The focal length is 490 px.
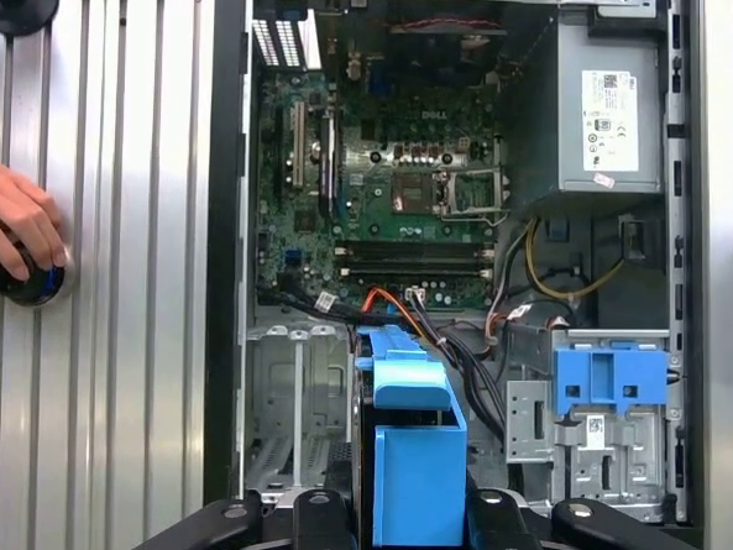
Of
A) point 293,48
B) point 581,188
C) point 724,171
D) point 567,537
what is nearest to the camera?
point 567,537

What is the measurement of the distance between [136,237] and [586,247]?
1.568 ft

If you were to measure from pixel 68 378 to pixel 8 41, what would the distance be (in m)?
0.37

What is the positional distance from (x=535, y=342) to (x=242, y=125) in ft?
0.92

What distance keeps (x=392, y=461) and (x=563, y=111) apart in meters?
0.34

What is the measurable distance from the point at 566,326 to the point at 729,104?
0.34 m

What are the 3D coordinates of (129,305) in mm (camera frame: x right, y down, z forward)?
(-251, 33, 514)

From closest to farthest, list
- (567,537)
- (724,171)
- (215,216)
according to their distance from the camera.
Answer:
(567,537) → (215,216) → (724,171)

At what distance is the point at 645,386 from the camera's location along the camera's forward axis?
35.2cm

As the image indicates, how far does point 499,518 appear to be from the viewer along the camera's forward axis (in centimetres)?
10.2

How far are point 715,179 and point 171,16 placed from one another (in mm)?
622

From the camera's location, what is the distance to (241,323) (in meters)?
0.35

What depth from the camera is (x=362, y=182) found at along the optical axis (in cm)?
50.7

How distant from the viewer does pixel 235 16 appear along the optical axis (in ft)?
1.15

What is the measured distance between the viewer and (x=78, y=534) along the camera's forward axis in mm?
503

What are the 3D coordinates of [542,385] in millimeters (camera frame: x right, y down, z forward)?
(129, 81, 359)

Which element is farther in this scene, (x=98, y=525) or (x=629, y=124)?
(x=98, y=525)

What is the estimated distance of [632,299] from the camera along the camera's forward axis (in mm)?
423

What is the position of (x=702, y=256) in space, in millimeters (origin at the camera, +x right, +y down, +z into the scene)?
(246, -14, 357)

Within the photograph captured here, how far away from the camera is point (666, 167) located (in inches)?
14.39

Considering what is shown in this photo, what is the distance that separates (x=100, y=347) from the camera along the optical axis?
1.676 ft

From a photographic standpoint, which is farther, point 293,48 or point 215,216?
point 293,48
